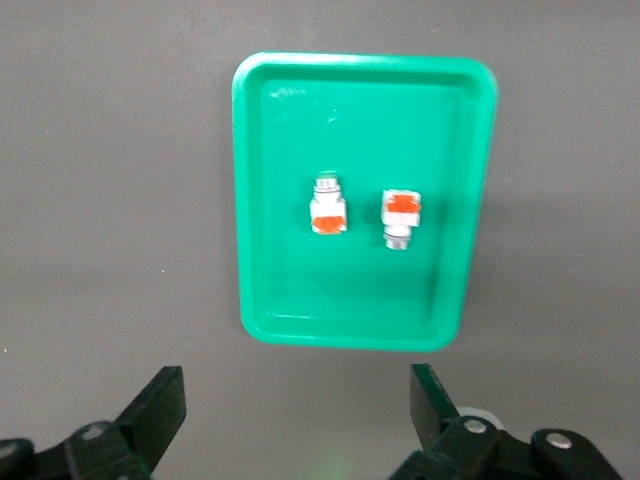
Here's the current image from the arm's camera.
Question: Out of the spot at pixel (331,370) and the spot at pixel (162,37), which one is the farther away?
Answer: the spot at pixel (331,370)

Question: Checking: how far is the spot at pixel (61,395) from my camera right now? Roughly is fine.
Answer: 57 centimetres

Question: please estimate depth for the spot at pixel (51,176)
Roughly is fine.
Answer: 46 centimetres

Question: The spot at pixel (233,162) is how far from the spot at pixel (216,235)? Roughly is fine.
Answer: 9 centimetres

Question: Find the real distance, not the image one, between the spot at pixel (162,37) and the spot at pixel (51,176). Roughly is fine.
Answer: 21 centimetres

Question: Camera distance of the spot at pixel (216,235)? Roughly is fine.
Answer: 47 centimetres

